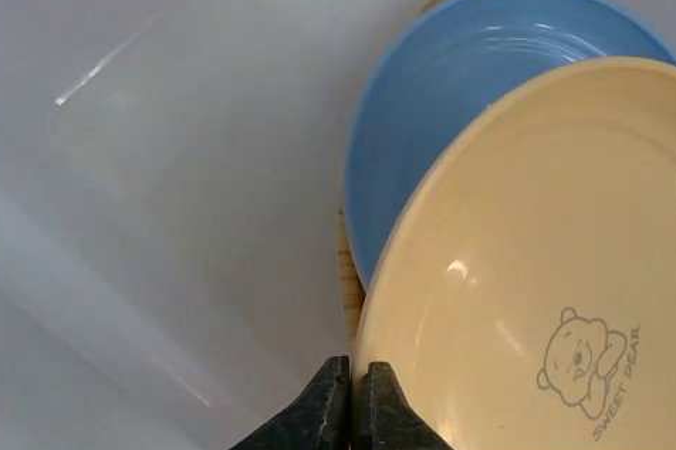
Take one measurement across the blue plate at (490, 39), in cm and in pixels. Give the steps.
Real size ≈ 14.4 cm
Opposite edges: (345, 187), (605, 1)
Size in the image = √((605 - 345)² + (187 - 1)²) = 320 px
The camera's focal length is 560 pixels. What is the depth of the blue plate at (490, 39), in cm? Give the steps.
Distance = focal length × real size / size in the image = 560 × 14.4 / 320 = 25.2 cm
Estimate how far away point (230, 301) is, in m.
0.27
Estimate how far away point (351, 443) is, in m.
0.12
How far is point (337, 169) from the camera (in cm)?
28.7
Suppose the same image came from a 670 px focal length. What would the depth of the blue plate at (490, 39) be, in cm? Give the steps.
Distance = focal length × real size / size in the image = 670 × 14.4 / 320 = 30.1 cm
